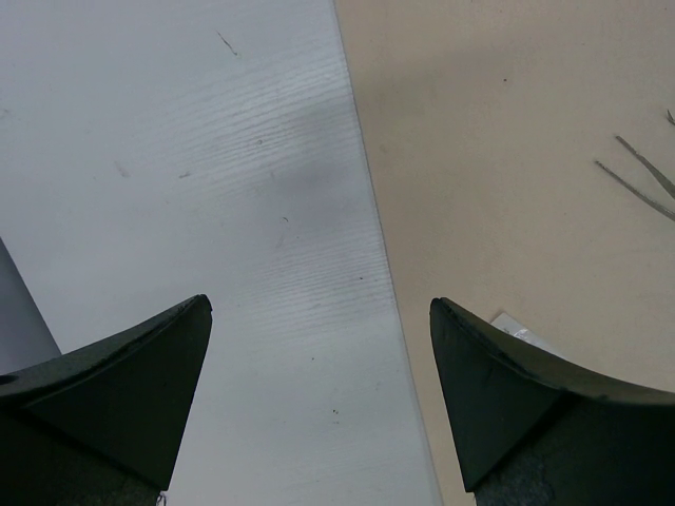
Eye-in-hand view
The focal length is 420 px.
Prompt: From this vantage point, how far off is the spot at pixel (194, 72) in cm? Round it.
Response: The spot at pixel (194, 72) sits 26 centimeters from the camera.

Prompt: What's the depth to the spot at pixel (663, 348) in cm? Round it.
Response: The z-distance from the camera to the spot at pixel (663, 348) is 32 centimeters.

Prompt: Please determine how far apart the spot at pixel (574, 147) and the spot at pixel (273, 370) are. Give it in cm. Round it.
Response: The vector from the spot at pixel (574, 147) to the spot at pixel (273, 370) has a length of 27 centimeters.

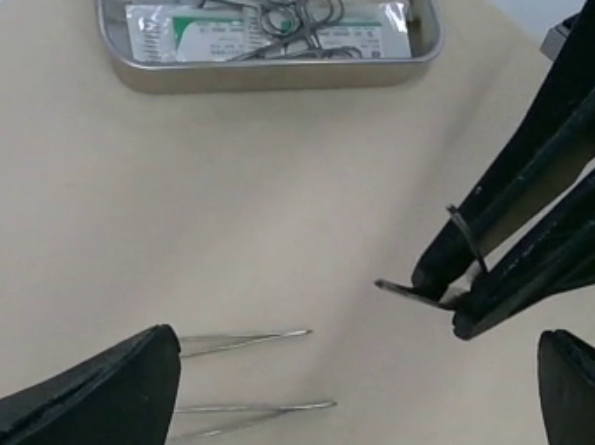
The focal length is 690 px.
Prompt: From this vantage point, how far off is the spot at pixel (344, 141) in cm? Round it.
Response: The spot at pixel (344, 141) sits 51 centimeters from the camera.

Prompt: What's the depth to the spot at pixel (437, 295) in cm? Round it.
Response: The z-distance from the camera to the spot at pixel (437, 295) is 16 centimeters.

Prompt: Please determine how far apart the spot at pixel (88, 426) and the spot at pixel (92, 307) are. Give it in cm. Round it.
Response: The vector from the spot at pixel (88, 426) to the spot at pixel (92, 307) has a length of 34 centimeters.

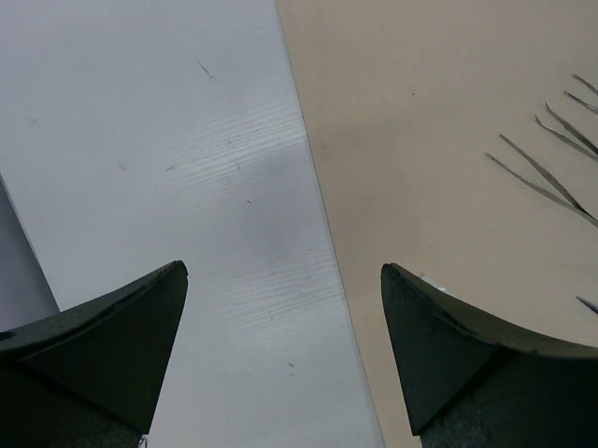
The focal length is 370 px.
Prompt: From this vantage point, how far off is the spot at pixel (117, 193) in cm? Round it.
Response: The spot at pixel (117, 193) sits 32 centimeters from the camera.

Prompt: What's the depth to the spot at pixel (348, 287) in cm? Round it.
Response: The z-distance from the camera to the spot at pixel (348, 287) is 34 centimeters.

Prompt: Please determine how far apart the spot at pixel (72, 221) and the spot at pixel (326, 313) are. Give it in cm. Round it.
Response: The vector from the spot at pixel (72, 221) to the spot at pixel (326, 313) has a length of 24 centimeters.

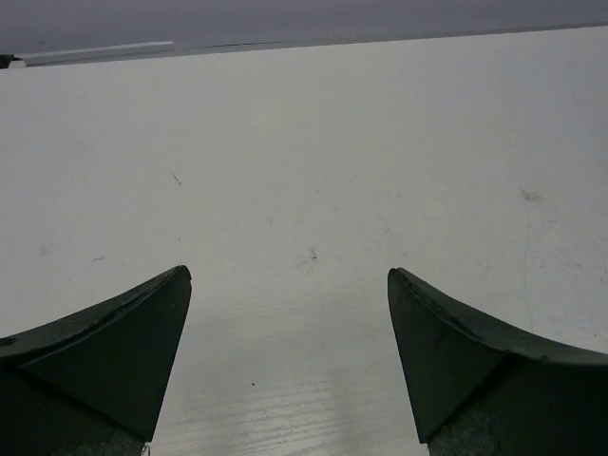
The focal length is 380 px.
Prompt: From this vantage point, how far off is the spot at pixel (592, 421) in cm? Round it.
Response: The spot at pixel (592, 421) sits 5 centimeters from the camera.

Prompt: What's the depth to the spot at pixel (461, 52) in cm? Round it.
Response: The z-distance from the camera to the spot at pixel (461, 52) is 45 centimeters.

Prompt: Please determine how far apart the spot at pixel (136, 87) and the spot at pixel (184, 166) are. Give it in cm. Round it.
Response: The vector from the spot at pixel (136, 87) to the spot at pixel (184, 166) has a length of 14 centimeters.

